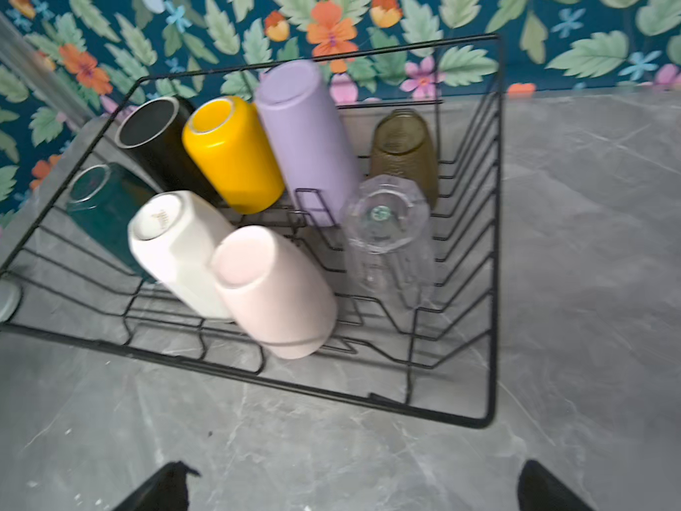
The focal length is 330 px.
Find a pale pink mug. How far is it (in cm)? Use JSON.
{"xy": [275, 292], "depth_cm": 24.6}
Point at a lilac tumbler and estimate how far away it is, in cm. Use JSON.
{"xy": [302, 122], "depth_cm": 28.0}
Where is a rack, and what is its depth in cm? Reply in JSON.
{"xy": [381, 352], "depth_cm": 31.7}
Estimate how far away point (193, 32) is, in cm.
50.8
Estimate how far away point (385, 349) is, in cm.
31.9
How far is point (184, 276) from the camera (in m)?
0.28
